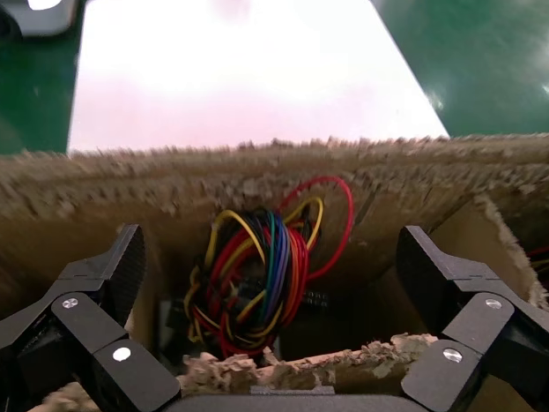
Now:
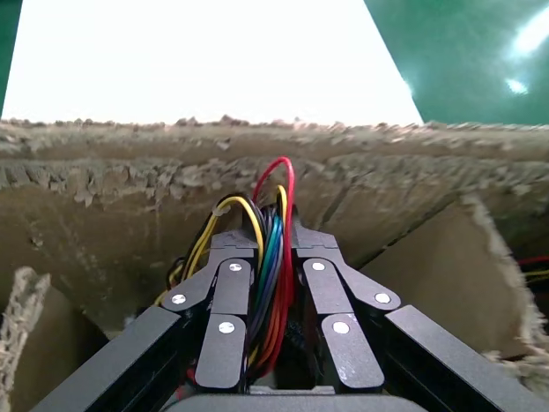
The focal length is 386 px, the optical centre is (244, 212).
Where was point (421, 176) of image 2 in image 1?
[436, 180]
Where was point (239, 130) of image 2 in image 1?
[286, 151]
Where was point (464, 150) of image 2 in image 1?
[471, 157]
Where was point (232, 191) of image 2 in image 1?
[281, 199]
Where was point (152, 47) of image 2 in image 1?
[192, 80]
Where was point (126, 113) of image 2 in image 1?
[172, 140]
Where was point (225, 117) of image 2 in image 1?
[274, 142]
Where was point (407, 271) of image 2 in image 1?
hidden
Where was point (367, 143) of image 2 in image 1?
[387, 156]
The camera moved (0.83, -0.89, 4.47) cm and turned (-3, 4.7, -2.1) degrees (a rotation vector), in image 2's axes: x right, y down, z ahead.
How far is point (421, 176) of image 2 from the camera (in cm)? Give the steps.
Same point in image 1: (436, 180)
Lens distortion: small
Without the rotation = (436, 180) rotated by (3, -4.7, 2.1) degrees = (400, 167)
Disparity in x = 400 − 421 = -21 px
Pixels from centre = 400 − 244 = 156 px
Depth = (focal length × move right − pixels from centre × move ahead) ÷ disparity = (386 × 0.83 − 156 × 4.47) ÷ (-21) = (320.38 − 697.32) ÷ (-21) = -376.94 ÷ (-21) = 17.9 cm
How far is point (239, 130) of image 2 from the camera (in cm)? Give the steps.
Same point in image 1: (286, 151)
Lens distortion: small
Without the rotation = (286, 151) rotated by (3, -4.7, 2.1) degrees = (257, 132)
Disparity in x = 257 − 239 = 18 px
Pixels from centre = 257 − 244 = 13 px
Depth = (focal length × move right − pixels from centre × move ahead) ÷ disparity = (386 × 0.83 − 13 × 4.47) ÷ 18 = (320.38 − 58.11) ÷ 18 = 262.27 ÷ 18 = 14.6 cm
